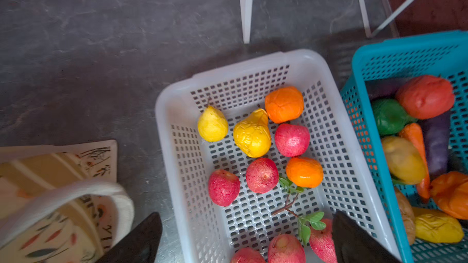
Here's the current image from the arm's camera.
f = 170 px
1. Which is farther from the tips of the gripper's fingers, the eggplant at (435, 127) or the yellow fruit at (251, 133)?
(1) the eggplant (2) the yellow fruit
(1) the eggplant
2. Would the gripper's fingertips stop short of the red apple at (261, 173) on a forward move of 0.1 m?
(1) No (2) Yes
(2) Yes
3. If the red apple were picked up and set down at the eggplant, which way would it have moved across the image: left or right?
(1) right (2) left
(1) right
